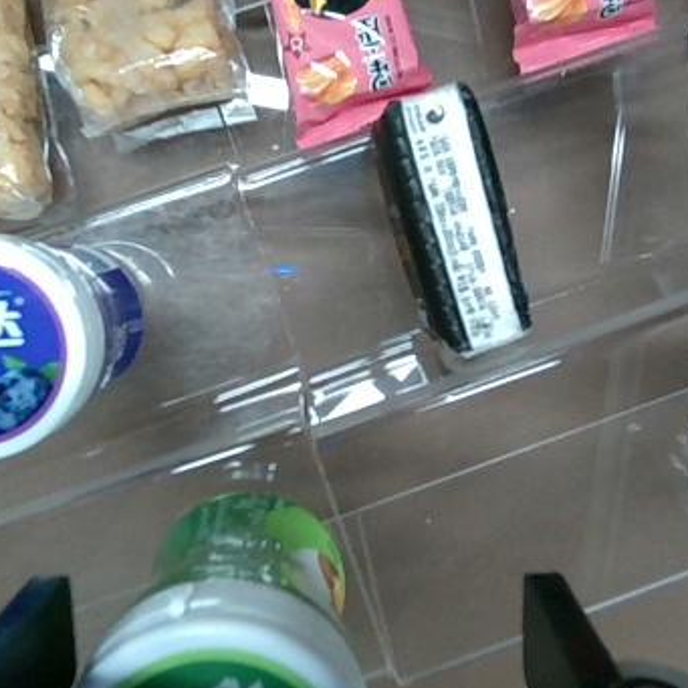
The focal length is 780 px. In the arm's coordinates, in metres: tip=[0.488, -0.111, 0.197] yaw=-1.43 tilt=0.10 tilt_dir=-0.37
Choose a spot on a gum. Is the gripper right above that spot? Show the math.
Gum: at (226, 678)
Spot straight below the gripper: (305, 582)
Offset right in the picture ~ -0.012 m
Offset up in the picture ~ -0.005 m
Picture right, in the arm's axes = (cos(yaw), sin(yaw)) = (cos(-1.43), sin(-1.43)) = (0.140, -0.990)
Picture up, in the arm's axes = (-sin(yaw), cos(yaw)) = (0.990, 0.140)
Move = offset right * picture right + offset up * picture up = -0.012 * (0.140, -0.990) + (-0.005) * (0.990, 0.140) = (-0.007, 0.011) m
New position = tip + move = (0.488, -0.111) + (-0.007, 0.011) = (0.481, -0.100) m
Distance to move = sqrt((-0.007)**2 + 0.011**2) = 0.013 m
Lined up (within 0.02 m)? 0.013 < 0.02, so yes
